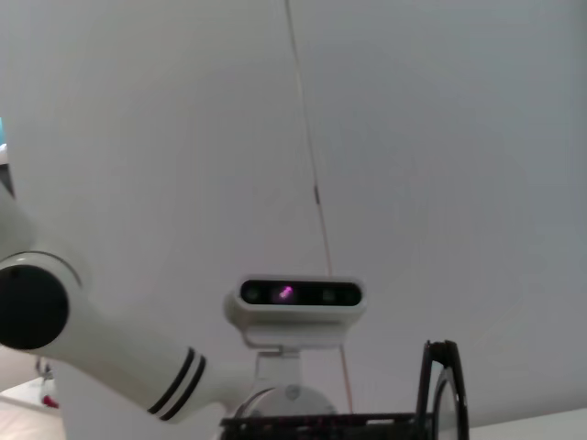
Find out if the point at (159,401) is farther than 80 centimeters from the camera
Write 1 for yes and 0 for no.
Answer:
0
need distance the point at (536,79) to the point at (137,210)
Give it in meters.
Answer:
0.544 meters.
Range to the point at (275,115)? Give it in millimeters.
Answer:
727 millimeters.
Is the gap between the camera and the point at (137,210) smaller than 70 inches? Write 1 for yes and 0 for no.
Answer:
1
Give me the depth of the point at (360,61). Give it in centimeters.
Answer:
71.2 centimeters.
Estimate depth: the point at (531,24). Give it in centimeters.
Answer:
69.6 centimeters.
